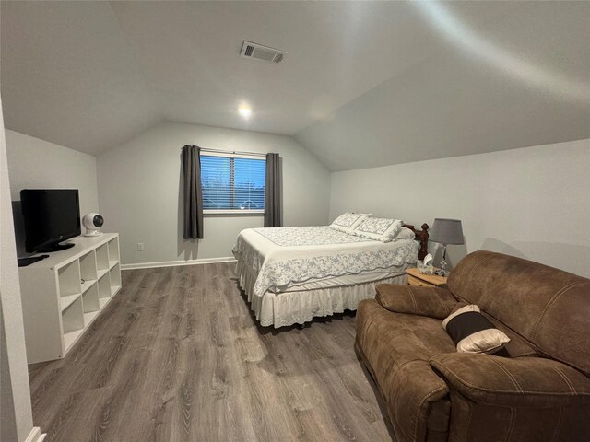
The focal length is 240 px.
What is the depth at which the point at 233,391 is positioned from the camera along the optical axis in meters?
1.60

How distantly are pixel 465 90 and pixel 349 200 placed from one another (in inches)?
105

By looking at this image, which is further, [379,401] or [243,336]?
[243,336]

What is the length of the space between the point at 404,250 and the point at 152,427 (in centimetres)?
263

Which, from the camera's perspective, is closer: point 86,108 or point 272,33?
point 272,33

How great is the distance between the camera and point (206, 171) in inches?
167

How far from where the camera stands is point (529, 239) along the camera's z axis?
80.1 inches

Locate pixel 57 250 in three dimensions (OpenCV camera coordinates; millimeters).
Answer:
(-2114, 267, 2158)

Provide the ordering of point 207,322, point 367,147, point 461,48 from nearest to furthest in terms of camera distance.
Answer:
point 461,48 < point 207,322 < point 367,147

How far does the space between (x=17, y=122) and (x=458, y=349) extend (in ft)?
11.5

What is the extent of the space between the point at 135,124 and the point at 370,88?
3.09 metres

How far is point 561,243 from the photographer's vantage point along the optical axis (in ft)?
6.04

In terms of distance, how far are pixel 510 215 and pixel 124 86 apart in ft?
12.5

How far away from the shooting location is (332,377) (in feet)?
5.70

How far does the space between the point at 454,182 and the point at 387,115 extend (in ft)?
3.44

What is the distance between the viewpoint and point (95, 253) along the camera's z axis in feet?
8.09

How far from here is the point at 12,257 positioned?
1133mm

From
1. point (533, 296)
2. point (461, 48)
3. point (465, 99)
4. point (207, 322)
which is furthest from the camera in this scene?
point (207, 322)

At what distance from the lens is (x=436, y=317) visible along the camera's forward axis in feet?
5.65

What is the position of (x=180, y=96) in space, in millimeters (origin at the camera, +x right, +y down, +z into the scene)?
(-1373, -1494, 2898)

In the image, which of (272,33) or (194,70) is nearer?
(272,33)

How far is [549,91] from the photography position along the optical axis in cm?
163

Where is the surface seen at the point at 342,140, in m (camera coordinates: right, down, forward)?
(0.74, -1.25, 3.76)
